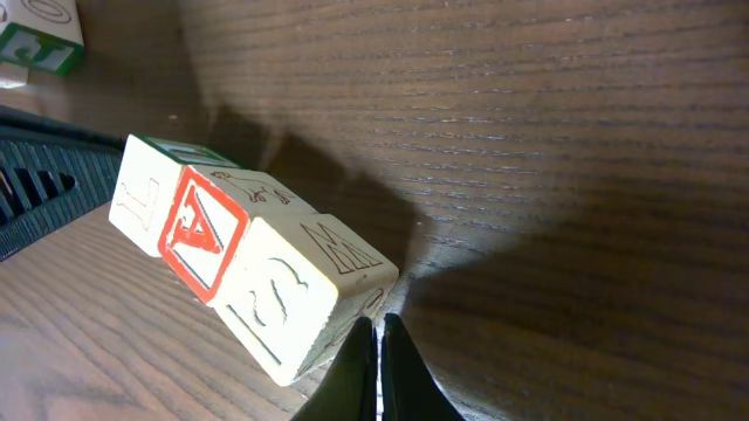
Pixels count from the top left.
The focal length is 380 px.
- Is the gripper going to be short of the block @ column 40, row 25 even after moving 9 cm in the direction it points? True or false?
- true
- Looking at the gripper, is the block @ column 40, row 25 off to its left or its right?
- Left, as far as I can tell.
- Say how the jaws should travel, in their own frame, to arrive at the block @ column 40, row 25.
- Move the gripper 15.7 cm to the left, 7.6 cm up and 12.4 cm forward.
